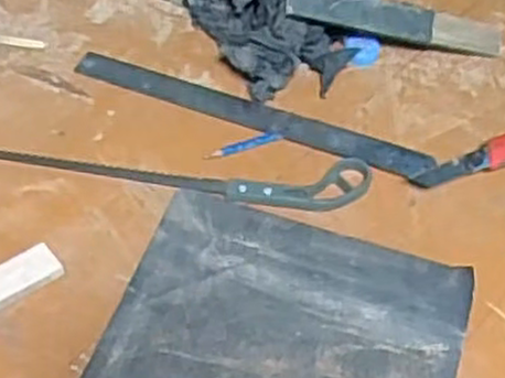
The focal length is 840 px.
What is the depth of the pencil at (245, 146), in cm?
70.4
